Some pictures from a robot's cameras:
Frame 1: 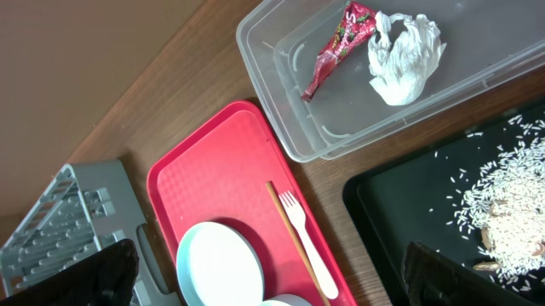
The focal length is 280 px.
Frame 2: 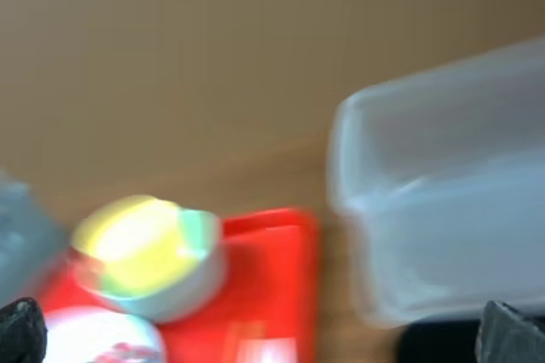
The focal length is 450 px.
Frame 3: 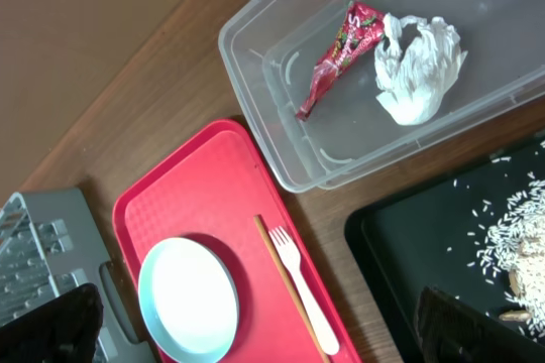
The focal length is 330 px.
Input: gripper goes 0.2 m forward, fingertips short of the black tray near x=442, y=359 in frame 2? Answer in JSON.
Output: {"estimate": false}
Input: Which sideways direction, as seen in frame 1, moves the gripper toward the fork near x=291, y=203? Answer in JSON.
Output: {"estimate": "right"}
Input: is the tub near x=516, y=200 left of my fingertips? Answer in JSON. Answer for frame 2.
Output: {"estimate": false}
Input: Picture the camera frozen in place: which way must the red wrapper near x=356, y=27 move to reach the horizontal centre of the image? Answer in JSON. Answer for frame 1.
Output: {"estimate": "left"}
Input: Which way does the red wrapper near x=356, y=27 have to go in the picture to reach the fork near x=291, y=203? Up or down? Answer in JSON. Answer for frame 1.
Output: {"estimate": "down"}
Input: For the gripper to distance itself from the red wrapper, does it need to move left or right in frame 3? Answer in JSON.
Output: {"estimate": "left"}
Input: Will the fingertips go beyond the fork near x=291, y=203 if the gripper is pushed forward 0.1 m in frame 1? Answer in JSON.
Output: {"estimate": false}
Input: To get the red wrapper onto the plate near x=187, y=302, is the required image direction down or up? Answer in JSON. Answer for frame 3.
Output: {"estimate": "down"}
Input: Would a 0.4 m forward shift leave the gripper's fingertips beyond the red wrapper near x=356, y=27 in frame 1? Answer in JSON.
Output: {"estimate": true}
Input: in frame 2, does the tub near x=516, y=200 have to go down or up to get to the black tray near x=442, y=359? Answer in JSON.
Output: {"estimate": "down"}
